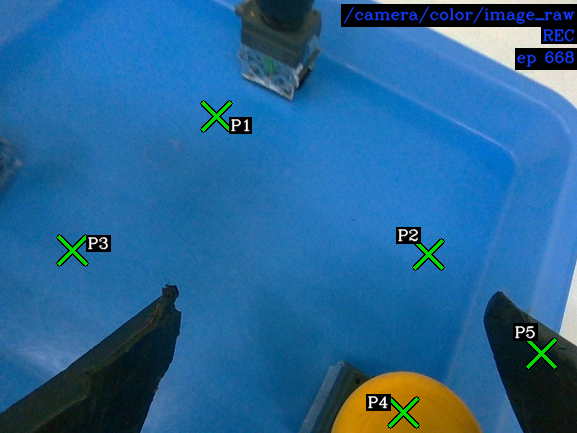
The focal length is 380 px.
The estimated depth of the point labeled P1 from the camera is 20.7 cm.
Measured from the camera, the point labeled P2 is 18.6 cm away.
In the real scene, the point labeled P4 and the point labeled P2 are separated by 11.3 cm, point to point.
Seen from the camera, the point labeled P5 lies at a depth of 7.8 cm.
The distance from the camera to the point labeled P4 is 8.5 cm.
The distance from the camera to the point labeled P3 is 17.0 cm.
